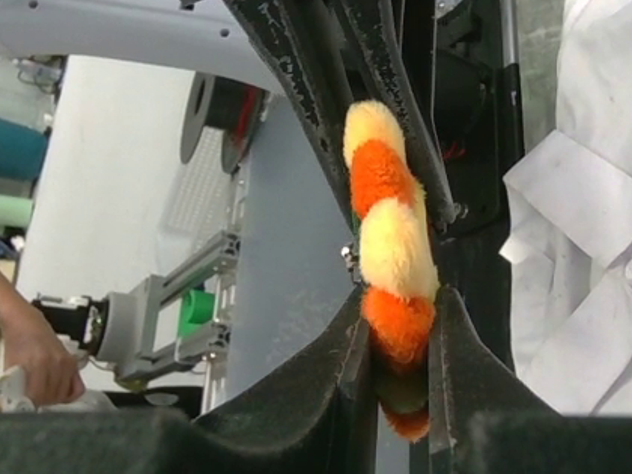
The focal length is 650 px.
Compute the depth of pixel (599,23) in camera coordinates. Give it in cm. 35.8 cm.
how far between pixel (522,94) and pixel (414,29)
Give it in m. 0.295 m.
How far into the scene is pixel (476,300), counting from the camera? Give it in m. 0.429 m.
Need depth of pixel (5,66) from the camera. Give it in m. 2.909 m.
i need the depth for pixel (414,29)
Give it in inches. 6.6 in.
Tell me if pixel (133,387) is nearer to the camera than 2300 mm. Yes.
